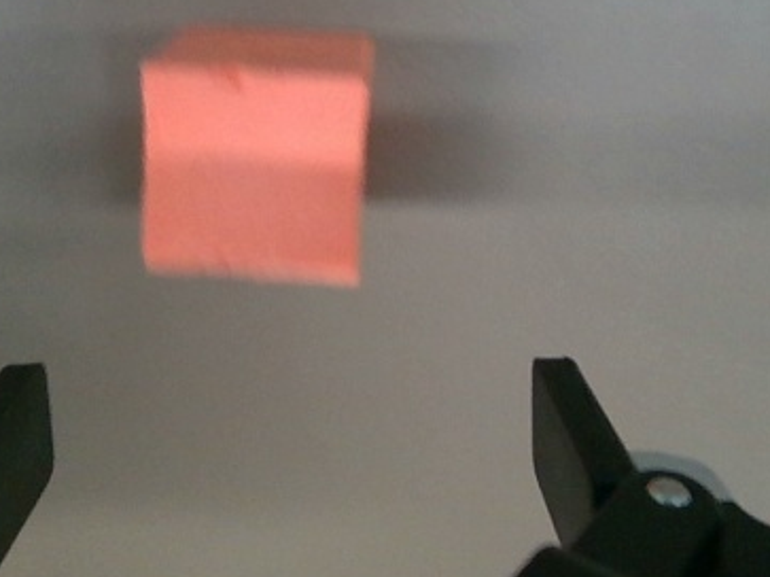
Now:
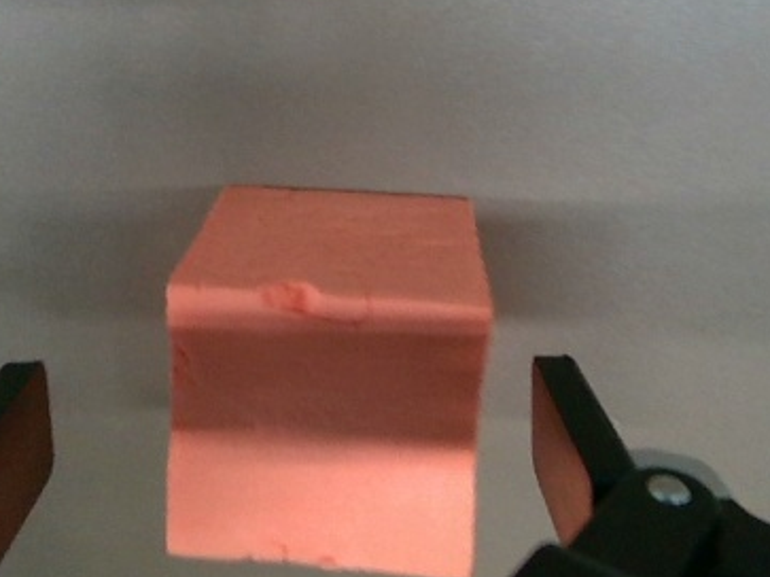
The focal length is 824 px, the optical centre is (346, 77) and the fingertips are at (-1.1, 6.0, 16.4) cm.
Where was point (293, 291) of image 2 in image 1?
[230, 67]
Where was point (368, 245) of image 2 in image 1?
[288, 48]
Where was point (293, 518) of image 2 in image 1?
[233, 240]
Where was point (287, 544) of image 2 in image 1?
[229, 260]
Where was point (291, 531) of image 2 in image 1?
[232, 249]
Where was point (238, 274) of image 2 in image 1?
[192, 56]
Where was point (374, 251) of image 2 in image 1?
[292, 51]
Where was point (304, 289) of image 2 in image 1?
[237, 66]
